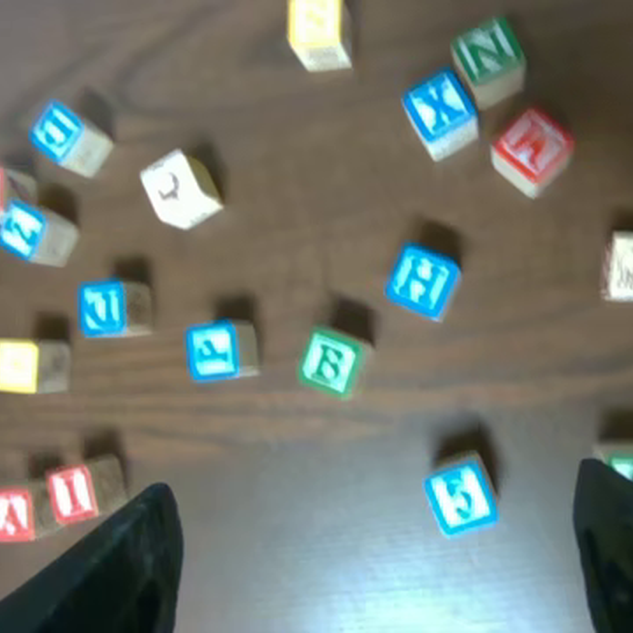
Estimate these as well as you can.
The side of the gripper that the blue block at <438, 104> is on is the right.
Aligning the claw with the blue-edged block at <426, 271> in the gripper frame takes 3.3 cm to the right and 3.3 cm down.
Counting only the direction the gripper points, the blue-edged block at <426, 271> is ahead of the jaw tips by 21.1 cm.
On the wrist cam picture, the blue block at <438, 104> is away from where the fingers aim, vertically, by 4.7 cm up.
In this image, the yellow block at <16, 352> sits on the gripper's left.
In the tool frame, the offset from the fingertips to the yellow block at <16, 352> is 21.7 cm to the left, 9.8 cm down and 23.9 cm forward.
